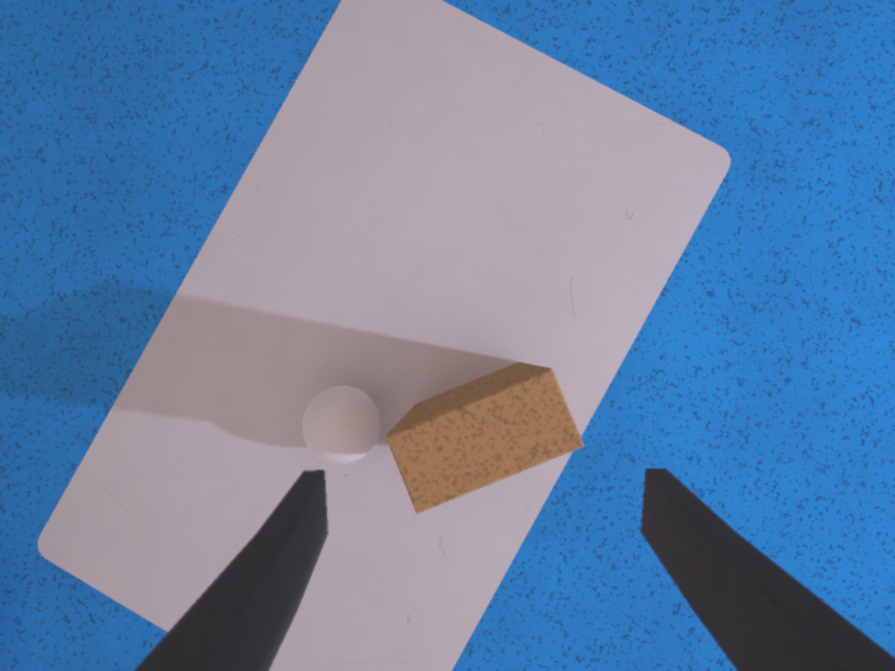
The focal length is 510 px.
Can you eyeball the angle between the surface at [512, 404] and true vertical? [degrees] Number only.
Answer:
90
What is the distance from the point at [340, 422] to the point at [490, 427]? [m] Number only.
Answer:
0.097
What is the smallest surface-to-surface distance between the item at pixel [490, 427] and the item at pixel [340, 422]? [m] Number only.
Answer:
0.017
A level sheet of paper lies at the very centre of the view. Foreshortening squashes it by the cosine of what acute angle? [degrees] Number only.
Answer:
3
